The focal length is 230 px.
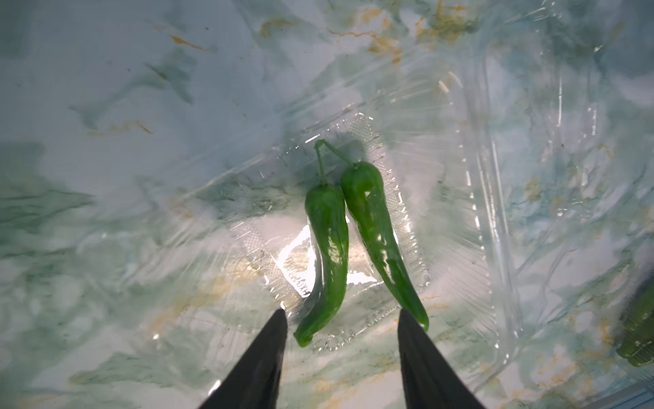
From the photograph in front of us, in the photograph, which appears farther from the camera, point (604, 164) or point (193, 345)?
point (604, 164)

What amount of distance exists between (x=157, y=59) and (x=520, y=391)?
17.00 inches

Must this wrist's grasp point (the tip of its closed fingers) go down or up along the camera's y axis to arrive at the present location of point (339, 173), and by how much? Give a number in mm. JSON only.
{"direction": "up", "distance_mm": 61}

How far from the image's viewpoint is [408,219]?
158 millimetres

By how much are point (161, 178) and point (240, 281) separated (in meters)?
0.068

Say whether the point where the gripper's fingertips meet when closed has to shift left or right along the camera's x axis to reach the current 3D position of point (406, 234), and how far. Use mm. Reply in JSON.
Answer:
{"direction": "right", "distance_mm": 49}

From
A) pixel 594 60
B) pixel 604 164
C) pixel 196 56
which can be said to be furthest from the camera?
pixel 604 164

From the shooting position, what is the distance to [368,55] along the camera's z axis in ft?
0.402

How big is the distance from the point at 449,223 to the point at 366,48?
124 mm

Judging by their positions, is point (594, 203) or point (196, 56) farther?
point (594, 203)

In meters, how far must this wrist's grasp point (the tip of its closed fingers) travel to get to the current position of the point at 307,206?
0.058

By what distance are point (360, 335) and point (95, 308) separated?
161mm

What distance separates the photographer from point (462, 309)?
0.199m

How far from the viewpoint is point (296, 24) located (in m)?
0.110

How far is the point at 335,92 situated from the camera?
0.404ft

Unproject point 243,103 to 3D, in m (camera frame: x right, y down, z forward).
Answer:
(-0.046, -0.042, 0.113)

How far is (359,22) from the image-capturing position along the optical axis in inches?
4.60

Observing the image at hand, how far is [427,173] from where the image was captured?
0.500 ft

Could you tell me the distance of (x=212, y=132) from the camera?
113 millimetres

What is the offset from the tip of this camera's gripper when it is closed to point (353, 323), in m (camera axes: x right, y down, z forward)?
(0.012, 0.040, 0.075)

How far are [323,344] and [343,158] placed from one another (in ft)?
0.420

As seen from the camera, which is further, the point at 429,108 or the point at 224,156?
the point at 429,108

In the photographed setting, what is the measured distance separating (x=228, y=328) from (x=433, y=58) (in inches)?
7.74

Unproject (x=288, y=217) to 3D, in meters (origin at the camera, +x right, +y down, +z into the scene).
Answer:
(-0.028, 0.014, 0.135)

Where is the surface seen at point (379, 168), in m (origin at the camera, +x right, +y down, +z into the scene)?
(0.027, -0.014, 0.142)

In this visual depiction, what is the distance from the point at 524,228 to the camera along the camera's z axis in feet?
0.633

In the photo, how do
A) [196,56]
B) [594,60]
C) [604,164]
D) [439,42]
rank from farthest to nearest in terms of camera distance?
[604,164], [594,60], [439,42], [196,56]
